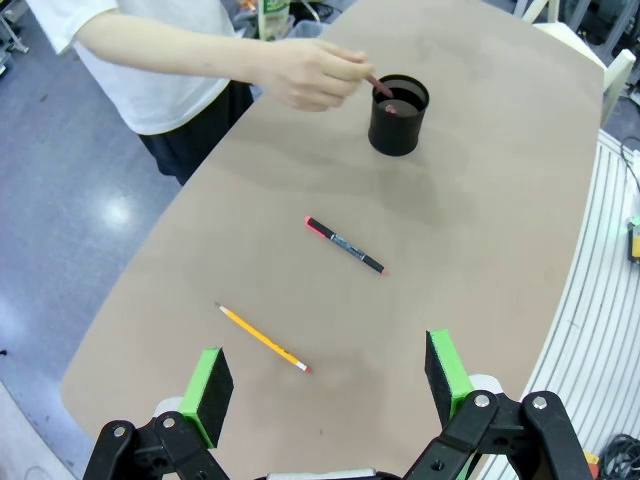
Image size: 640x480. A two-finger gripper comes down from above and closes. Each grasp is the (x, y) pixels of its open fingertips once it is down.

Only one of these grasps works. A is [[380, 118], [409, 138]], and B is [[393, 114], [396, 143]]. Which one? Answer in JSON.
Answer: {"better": "B", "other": "finger_hits_object"}

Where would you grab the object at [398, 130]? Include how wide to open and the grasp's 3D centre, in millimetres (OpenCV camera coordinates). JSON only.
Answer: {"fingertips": [[365, 116], [422, 131]], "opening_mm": 86, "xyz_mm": [104, -178, 497]}

